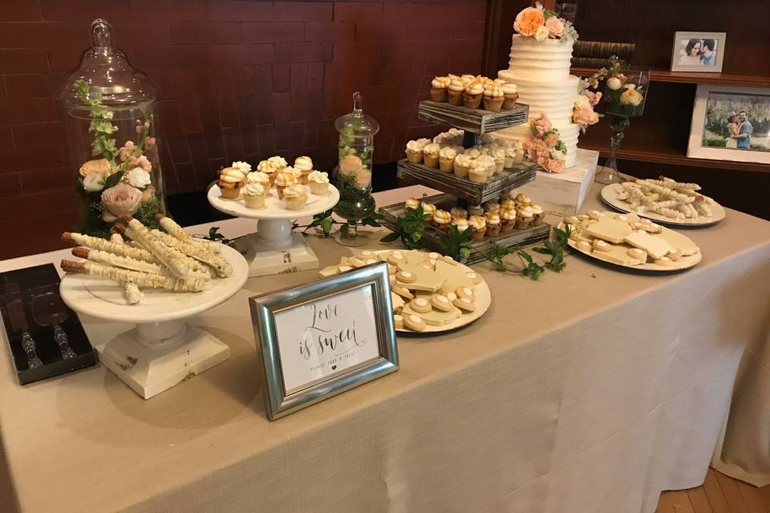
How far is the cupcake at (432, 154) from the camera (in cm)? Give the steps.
Opposite edges: (432, 142), (432, 168)
True size ≈ 5.4 cm
Size in pixels = 168 - 142 = 26 px
Focal length ≈ 640 px
Distance from the camera = focal length · true size / size in pixels = 640 · 5.4 / 26 = 132.9 cm
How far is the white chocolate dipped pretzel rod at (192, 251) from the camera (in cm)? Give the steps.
Opposite edges: (153, 229), (229, 274)
True size ≈ 12.2 cm
Size in pixels = √((229 - 153)² + (274 - 229)²) = 88 px
Distance from the camera = focal length · true size / size in pixels = 640 · 12.2 / 88 = 88.7 cm
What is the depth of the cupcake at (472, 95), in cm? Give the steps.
Opposite edges: (473, 82), (473, 109)
True size ≈ 5.3 cm
Size in pixels = 109 - 82 = 27 px
Distance from the camera = focal length · true size / size in pixels = 640 · 5.3 / 27 = 125.6 cm
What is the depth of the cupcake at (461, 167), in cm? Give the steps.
Opposite edges: (462, 153), (462, 178)
True size ≈ 4.9 cm
Size in pixels = 178 - 153 = 25 px
Distance from the camera = focal length · true size / size in pixels = 640 · 4.9 / 25 = 125.4 cm
